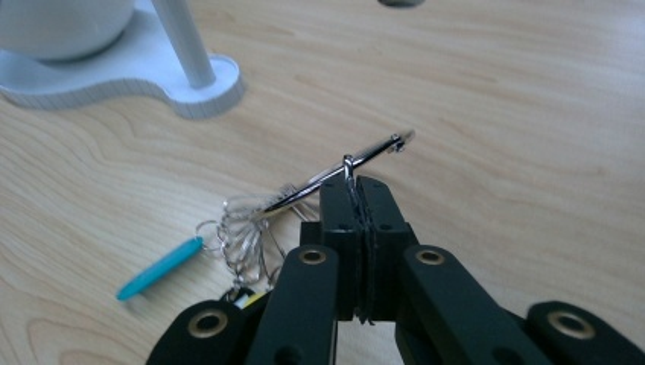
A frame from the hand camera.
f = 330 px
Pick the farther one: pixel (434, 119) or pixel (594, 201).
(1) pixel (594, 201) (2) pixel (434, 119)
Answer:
2
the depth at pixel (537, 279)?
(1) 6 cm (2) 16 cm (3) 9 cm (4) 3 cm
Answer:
2
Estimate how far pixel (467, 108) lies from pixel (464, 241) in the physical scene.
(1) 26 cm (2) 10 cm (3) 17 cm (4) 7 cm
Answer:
2
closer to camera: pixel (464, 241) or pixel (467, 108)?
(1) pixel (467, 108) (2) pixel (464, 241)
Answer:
2
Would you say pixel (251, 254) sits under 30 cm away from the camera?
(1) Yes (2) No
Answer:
1
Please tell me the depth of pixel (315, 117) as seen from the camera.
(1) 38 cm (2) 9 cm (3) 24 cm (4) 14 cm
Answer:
3
